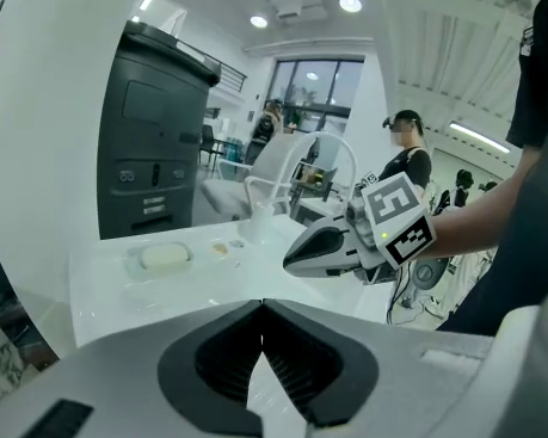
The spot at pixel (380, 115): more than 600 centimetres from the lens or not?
no
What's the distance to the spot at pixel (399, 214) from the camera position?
roughly 17.0 centimetres
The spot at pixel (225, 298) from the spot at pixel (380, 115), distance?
roughly 522.6 centimetres
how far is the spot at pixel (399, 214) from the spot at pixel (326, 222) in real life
roughly 11.1 centimetres
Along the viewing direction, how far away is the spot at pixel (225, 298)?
roughly 31.8 centimetres
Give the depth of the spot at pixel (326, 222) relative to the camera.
roughly 26.6 centimetres
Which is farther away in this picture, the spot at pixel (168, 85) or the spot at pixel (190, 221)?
the spot at pixel (190, 221)
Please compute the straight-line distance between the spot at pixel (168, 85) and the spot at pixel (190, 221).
roughly 63.3 centimetres
